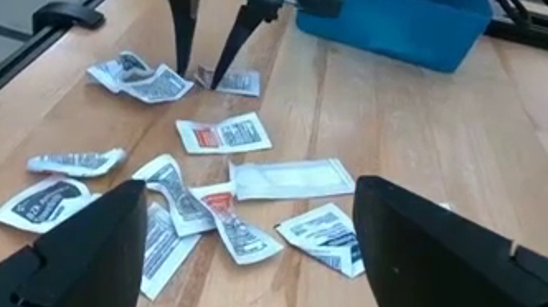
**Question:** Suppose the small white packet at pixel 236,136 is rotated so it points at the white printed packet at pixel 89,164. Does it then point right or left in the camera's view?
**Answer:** left

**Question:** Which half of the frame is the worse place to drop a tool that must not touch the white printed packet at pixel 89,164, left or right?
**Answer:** left

